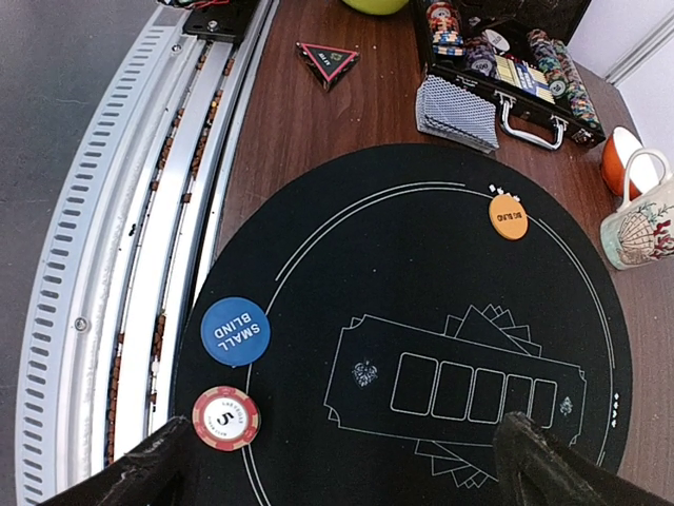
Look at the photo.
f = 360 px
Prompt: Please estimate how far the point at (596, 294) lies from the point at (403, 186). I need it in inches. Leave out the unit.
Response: 10.4

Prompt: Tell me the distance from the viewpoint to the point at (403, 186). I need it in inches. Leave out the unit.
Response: 12.3

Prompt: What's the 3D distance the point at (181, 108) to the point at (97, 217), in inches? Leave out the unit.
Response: 5.0

